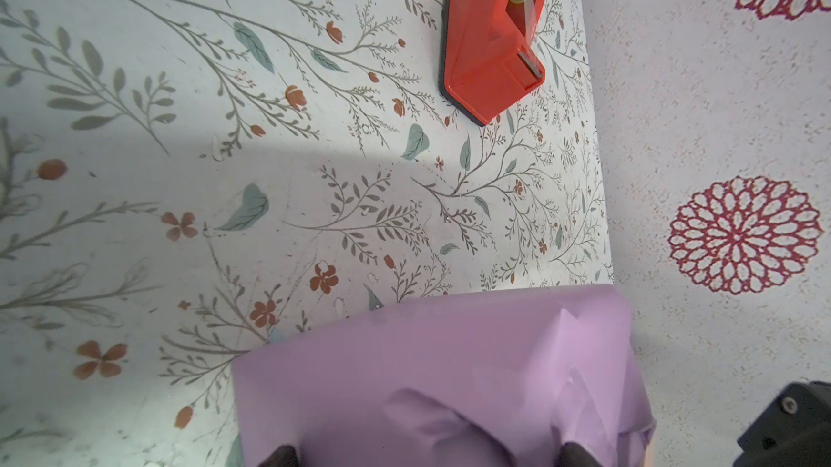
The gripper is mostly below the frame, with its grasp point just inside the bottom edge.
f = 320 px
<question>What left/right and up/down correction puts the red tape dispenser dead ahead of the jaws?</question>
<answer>right by 4.2 cm, up by 11.4 cm</answer>
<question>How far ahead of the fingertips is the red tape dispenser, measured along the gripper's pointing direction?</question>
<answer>22.0 cm</answer>
